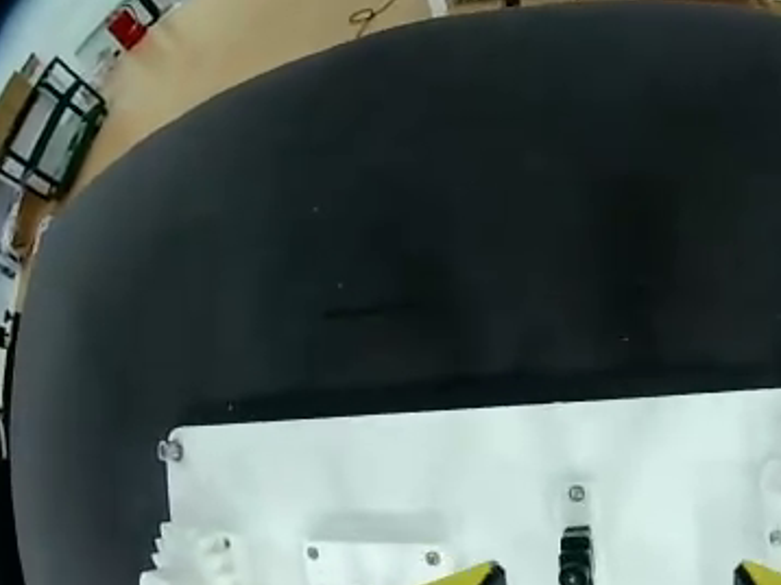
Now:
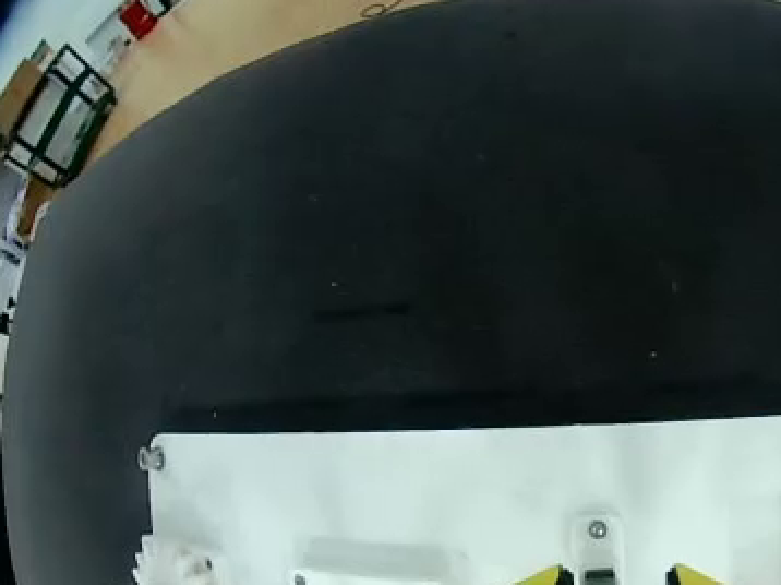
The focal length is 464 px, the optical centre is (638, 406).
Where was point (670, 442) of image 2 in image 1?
[640, 415]
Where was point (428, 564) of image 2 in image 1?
[429, 530]
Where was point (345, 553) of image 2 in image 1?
[353, 525]
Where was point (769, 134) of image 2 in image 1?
[731, 134]
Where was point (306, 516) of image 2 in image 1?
[317, 493]
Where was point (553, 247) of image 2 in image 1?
[534, 246]
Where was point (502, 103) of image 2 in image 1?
[486, 115]
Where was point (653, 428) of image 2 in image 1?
[624, 404]
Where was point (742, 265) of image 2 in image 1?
[705, 256]
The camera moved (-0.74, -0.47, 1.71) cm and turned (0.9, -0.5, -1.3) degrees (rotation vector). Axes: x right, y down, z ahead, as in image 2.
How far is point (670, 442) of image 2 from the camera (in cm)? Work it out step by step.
Match in image 1: (640, 415)
Lens distortion: small
Without the rotation = (640, 415) rotated by (-0.9, 0.5, 1.3) degrees = (644, 422)
Shift in x = 644 - 670 = -26 px
Pixels from centre = 644 - 638 = 6 px
Depth = (focal length * move right - pixels from centre * move ahead) / shift = (464 * (-0.74) - 6 * 1.71) / (-26) = (-343.36 - 10.26) / (-26) = -353.62 / (-26) = 13.6 cm
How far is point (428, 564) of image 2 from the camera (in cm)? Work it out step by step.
Match in image 1: (429, 530)
Lens distortion: too large to triangulate
Estimated depth ≈ 12.2 cm
